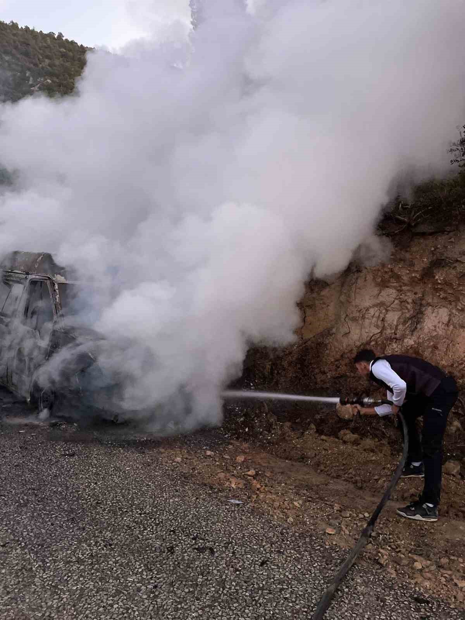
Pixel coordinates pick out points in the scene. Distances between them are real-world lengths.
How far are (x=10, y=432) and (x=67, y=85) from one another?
13.5 meters

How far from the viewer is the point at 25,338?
514 centimetres

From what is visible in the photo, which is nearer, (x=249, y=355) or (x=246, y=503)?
(x=246, y=503)

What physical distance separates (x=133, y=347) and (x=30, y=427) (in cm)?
135

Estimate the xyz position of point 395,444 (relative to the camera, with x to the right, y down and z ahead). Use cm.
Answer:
(157, 129, 434)

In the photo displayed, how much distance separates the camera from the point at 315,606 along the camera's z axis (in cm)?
232

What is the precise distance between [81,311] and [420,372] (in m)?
3.70

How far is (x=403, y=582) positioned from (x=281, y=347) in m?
3.14

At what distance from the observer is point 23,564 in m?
2.57

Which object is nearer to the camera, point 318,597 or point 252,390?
point 318,597

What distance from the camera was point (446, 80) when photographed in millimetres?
4859

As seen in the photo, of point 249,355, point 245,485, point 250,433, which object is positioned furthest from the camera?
point 249,355

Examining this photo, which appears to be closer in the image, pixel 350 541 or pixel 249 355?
pixel 350 541

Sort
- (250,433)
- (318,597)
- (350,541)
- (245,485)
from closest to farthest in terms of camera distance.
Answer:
(318,597) < (350,541) < (245,485) < (250,433)

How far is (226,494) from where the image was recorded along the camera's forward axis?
344 cm

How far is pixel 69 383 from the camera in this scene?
4.65 metres

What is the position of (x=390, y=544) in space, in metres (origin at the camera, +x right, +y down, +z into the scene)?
(1.02, 1.52, 2.91)

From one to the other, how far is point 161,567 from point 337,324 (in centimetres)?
341

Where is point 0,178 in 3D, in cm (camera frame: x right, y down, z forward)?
(-477, -271, 927)

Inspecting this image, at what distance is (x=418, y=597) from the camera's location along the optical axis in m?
2.44

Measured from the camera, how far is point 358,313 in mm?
5098

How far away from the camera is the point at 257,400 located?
5.14m

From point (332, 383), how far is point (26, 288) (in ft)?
12.2
